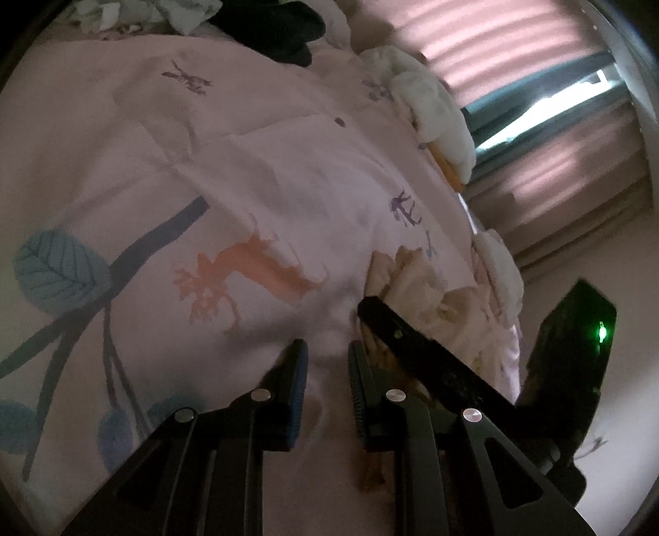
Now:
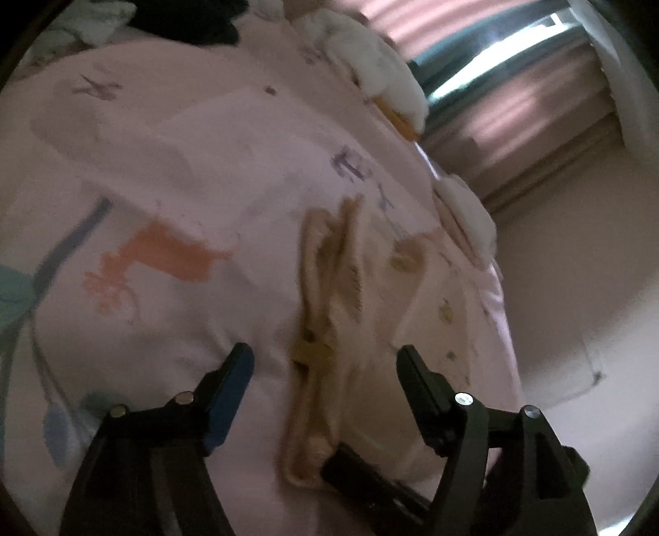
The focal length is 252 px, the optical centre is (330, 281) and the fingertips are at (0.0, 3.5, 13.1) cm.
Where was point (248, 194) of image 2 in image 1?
[326, 224]
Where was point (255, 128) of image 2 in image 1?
[329, 157]
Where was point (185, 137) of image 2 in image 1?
[272, 154]
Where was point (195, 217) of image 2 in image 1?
[287, 241]
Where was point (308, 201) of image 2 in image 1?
[375, 240]
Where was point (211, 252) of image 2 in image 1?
[304, 280]
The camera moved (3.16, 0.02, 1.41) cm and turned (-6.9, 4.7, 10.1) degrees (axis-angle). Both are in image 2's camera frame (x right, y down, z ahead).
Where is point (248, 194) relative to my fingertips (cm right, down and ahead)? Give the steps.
Same point in image 1: (326, 224)
Lens distortion: too large to triangulate
Estimated depth ~ 15.5 cm
Right of the camera ~ -5.4 cm
Down from the camera ~ -5.8 cm
Offset = (right, down, depth) - fingertips = (-5.4, -5.8, 15.5) - (0.0, 3.5, 13.1) = (-5.4, -9.3, 2.4) cm
If I closed now, would that point be between the fingertips? no
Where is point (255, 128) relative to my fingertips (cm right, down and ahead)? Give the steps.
Same point in image 1: (329, 157)
Lens distortion: too large to triangulate
Estimated depth ~ 20.9 cm
Right of the camera ~ -7.4 cm
Down from the camera ~ -15.3 cm
Offset = (right, down, depth) - fingertips = (-7.4, -15.3, 20.9) - (0.0, 3.5, 13.1) = (-7.4, -18.8, 7.8) cm
If I closed now, would that point be between the fingertips? no
